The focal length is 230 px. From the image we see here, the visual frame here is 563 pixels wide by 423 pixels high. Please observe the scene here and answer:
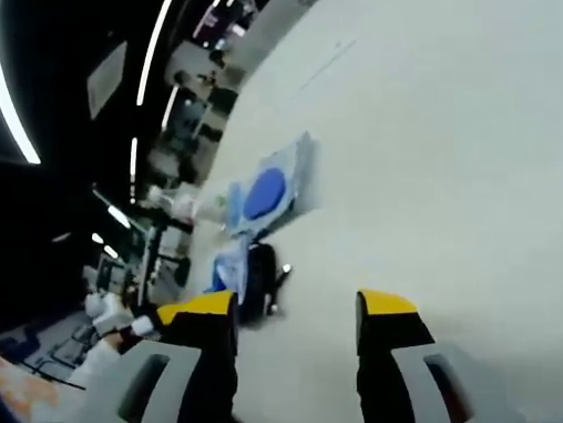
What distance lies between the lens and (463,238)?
0.110 meters

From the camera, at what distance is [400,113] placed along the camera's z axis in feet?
0.593

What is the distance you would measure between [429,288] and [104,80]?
3.565 m

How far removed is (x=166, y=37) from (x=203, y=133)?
2037 mm

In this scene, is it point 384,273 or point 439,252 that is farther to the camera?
point 384,273

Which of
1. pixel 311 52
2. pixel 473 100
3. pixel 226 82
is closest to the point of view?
pixel 473 100

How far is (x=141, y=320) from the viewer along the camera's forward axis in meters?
0.279

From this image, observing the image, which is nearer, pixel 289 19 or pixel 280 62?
pixel 280 62

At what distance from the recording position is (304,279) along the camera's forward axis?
228mm

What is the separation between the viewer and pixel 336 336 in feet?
0.552

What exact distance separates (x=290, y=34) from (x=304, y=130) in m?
0.640

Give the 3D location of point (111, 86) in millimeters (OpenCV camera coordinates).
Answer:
(-2437, -1672, 2300)

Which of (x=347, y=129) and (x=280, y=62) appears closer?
(x=347, y=129)

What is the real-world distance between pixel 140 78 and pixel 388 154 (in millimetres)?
4764

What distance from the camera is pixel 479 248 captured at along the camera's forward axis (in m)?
0.099

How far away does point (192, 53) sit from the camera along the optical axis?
10.577 ft

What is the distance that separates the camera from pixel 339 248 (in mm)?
201

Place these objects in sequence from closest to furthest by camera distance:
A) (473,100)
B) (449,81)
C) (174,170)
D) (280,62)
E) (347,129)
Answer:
(473,100) < (449,81) < (347,129) < (280,62) < (174,170)

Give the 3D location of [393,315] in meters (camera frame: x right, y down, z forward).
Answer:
(0.044, 0.043, 0.079)

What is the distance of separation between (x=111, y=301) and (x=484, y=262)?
461 millimetres

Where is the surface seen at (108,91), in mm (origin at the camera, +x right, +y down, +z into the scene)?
(-2486, -1595, 2309)

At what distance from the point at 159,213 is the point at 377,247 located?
849 millimetres

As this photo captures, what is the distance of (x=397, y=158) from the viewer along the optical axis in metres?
0.173
